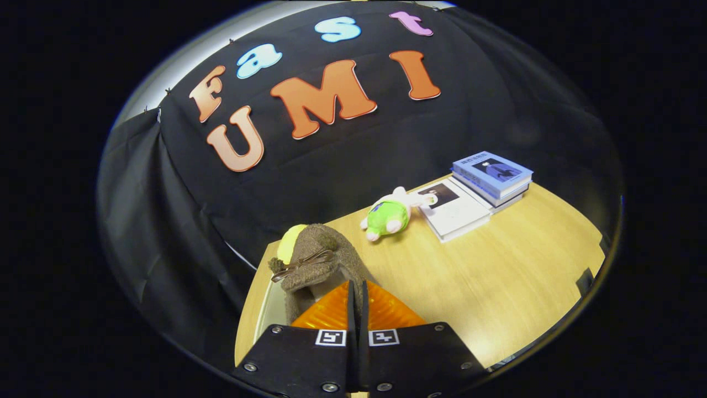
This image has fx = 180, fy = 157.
- 3D dist the open white book seen at column 455, row 210 to the wooden tabletop seen at column 497, row 276: 0.261 m
- distant one of the wooden tabletop seen at column 497, row 276, the brown fuzzy shoe seen at column 318, row 262: the wooden tabletop
- the open white book seen at column 455, row 210 range from camera: 0.484 m
- the storage box seen at column 270, row 309 depth estimate: 0.265 m
